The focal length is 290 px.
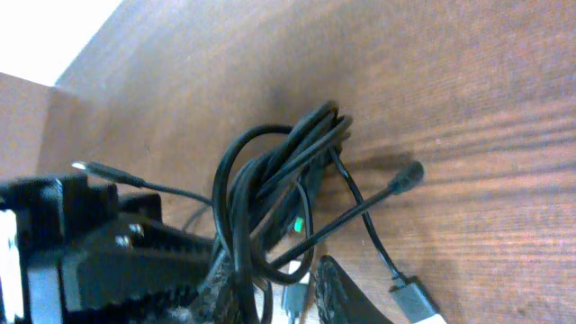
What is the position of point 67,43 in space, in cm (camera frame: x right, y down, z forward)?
(-45.3, -24.3, 60.0)

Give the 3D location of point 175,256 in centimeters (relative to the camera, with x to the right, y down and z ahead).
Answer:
(-4.6, 4.0, 12.1)

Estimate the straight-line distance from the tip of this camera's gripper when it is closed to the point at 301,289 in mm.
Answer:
92

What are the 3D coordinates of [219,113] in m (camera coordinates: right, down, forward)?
(-0.060, -0.043, 0.266)

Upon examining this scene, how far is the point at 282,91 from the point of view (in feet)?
0.727

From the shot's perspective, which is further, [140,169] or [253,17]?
[140,169]

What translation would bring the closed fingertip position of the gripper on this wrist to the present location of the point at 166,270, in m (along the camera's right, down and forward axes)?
(-0.049, 0.010, 0.024)

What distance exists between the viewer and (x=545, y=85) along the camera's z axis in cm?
12.3

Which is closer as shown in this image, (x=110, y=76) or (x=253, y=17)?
(x=253, y=17)

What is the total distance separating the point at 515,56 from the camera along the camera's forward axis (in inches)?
5.19

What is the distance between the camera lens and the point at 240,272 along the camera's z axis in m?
0.083

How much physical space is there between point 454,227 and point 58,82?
876mm

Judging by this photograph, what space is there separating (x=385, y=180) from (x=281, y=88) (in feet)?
0.354

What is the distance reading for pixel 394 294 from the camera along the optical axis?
0.143 metres

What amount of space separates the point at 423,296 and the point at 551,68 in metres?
0.114

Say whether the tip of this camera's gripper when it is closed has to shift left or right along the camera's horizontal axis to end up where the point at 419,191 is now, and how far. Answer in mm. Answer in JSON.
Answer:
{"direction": "right", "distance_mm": 68}

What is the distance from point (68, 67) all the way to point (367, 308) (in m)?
0.841

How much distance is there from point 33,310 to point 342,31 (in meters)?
0.210

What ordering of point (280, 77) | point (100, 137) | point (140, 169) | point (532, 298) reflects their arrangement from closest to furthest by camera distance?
point (532, 298), point (280, 77), point (140, 169), point (100, 137)

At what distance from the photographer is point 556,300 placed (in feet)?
0.358

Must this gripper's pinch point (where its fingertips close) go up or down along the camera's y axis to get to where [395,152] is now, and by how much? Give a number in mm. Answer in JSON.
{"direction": "up", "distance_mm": 39}

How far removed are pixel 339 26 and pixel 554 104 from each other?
128mm

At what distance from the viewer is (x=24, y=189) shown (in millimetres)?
105

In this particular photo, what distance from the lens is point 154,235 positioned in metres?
0.143

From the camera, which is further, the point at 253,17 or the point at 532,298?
the point at 253,17

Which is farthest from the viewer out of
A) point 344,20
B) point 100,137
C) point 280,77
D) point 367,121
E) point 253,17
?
point 100,137

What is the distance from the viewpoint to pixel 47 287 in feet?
0.319
